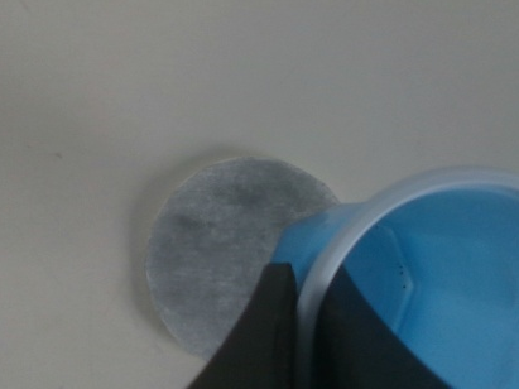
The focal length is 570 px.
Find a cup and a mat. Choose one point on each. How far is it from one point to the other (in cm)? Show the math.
Cup: at (493, 275), depth ≈ 17.0 cm
Mat: at (214, 244), depth ≈ 24.3 cm
Offset in the image plane ≈ 9.2 cm
Depth offset = 24.3 - 17.0 = 7.3 cm
Distance = √(offset in the image plane² + depth offset²) = √(9.2² + 7.3²) = 11.7 cm
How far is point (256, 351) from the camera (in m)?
0.084
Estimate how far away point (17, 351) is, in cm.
22.7
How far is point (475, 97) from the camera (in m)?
0.280
